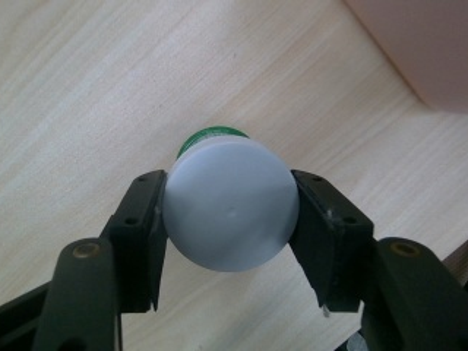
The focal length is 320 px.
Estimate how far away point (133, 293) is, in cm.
7.6
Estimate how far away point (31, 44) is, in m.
0.153
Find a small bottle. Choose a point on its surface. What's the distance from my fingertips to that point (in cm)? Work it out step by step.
Where the fingertips would meet: pixel (226, 193), depth ≈ 11.2 cm
Small bottle: pixel (230, 198), depth ≈ 8.9 cm
Forward = object depth − fingertip depth = 8.9 − 11.2 = -2.3 cm
Right of the fingertips ≈ -0.1 cm
Down from the fingertips ≈ 0.0 cm
Total distance = √(forward² + right² + down²) = √((-2.3)² + (-0.1)² + 0.0²) = 2.3 cm
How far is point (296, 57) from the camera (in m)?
0.158
